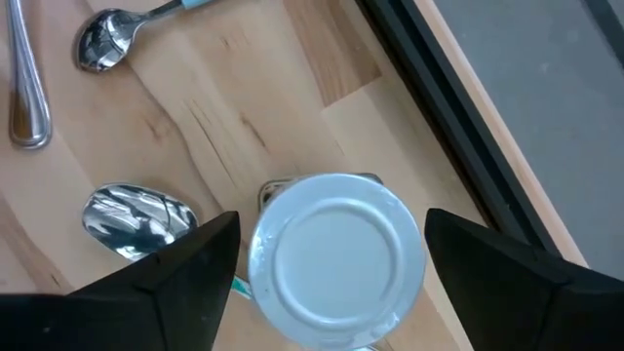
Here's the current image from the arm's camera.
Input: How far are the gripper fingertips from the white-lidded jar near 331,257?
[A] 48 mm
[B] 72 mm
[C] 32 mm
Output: C
